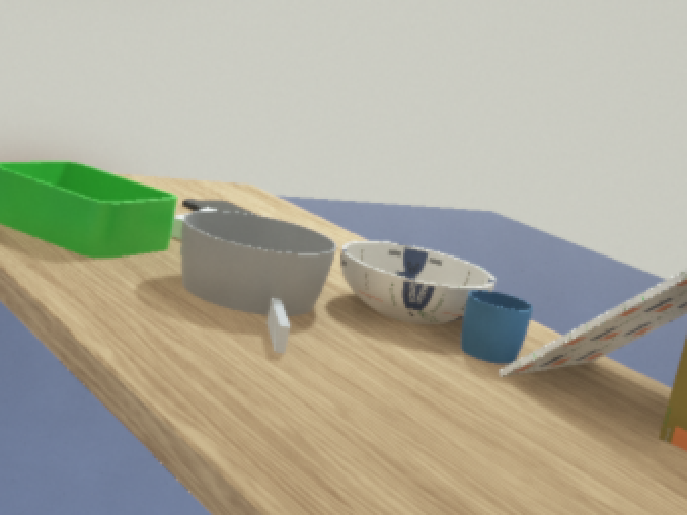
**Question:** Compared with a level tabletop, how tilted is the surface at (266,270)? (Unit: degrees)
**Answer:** ~83 degrees

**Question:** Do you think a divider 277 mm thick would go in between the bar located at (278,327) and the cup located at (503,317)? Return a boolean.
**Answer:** False

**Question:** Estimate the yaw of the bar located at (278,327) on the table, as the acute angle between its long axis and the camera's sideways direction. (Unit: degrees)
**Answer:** ~81 degrees

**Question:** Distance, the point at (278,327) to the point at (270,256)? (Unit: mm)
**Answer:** ~90 mm

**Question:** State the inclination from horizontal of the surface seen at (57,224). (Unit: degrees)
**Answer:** ~90 degrees

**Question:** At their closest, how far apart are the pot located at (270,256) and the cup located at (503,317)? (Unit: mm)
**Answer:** ~124 mm

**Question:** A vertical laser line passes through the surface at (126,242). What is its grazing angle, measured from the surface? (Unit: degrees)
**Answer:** ~0 degrees

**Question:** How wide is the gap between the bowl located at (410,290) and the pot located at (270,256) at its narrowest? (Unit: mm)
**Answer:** ~13 mm

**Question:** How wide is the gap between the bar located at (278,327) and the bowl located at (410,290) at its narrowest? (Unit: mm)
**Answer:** ~101 mm

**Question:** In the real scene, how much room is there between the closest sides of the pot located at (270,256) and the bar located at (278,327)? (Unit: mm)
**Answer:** ~17 mm

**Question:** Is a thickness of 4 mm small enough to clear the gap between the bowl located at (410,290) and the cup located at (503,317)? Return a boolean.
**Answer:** True

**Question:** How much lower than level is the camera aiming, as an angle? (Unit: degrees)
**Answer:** ~13 degrees

